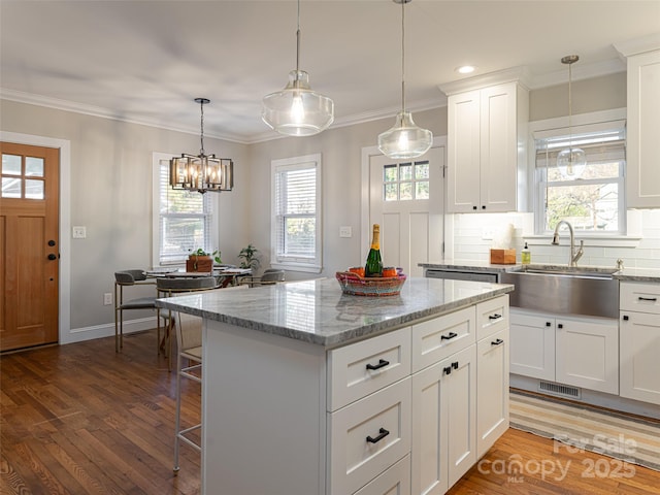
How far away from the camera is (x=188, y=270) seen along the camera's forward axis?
4.45 meters

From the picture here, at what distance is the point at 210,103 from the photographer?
4.72 meters

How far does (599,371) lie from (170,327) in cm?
343

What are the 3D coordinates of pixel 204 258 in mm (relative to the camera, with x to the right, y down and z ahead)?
(-1269, 110, 4449)

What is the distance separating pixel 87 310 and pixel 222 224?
2019 millimetres

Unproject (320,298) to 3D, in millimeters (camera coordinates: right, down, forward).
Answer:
(-44, 231, 1987)

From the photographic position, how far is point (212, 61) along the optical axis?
11.7 feet

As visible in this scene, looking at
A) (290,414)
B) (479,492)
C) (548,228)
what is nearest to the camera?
(290,414)

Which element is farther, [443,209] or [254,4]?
[443,209]

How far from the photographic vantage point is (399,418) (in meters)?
1.61

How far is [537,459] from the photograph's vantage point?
7.86 ft

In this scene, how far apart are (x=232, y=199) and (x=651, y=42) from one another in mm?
4927

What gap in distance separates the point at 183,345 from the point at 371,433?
1171 millimetres

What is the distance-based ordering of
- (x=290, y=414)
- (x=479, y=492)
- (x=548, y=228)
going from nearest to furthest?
(x=290, y=414)
(x=479, y=492)
(x=548, y=228)

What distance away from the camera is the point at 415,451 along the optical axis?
1.70 metres

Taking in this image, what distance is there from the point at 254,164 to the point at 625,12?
4726 mm

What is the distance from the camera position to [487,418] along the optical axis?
2.27 meters

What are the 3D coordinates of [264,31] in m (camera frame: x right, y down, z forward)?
(-0.45, -1.50, 3.05)

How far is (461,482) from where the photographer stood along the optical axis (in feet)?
7.19

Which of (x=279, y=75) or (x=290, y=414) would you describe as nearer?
(x=290, y=414)

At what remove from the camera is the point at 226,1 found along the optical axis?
8.79ft

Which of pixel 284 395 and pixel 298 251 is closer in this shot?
pixel 284 395

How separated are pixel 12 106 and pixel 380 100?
3.68 metres
